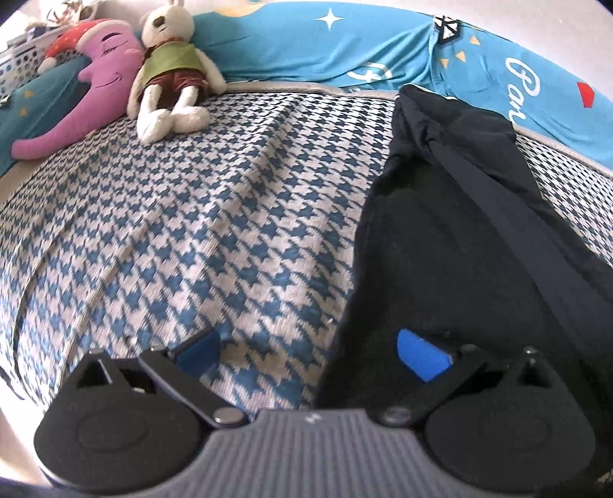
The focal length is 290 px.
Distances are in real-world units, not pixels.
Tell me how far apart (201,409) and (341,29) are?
1.738 feet

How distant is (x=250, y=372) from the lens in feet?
0.460

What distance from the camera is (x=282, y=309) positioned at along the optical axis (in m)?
0.162

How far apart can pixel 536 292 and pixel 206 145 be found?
1.190 feet

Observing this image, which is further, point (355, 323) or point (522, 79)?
point (522, 79)

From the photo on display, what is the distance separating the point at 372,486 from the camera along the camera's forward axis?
0.038 meters

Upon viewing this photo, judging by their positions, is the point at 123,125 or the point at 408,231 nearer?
the point at 408,231

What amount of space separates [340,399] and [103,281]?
0.182m

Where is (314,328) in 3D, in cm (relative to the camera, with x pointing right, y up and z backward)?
(0.1, -3.5, -15.4)

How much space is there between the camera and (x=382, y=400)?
127 mm

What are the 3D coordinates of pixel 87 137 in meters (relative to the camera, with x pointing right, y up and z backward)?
(-0.387, 0.215, -0.339)

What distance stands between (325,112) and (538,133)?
1.312 ft

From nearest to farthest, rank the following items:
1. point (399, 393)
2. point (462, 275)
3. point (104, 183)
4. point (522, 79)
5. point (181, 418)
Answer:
point (181, 418) → point (399, 393) → point (462, 275) → point (104, 183) → point (522, 79)

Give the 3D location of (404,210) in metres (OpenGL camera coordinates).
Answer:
(0.073, 0.042, -0.218)

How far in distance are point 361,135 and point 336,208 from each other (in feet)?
0.457

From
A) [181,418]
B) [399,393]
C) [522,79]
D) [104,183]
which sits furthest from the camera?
[522,79]

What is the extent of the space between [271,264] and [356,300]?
0.204ft

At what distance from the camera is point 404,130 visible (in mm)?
274

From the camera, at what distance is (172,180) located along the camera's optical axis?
0.255m

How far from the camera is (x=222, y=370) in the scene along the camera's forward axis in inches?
5.56

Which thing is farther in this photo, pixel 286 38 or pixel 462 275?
pixel 286 38

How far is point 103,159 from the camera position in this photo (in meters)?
0.290

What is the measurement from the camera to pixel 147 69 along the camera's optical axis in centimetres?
33.6
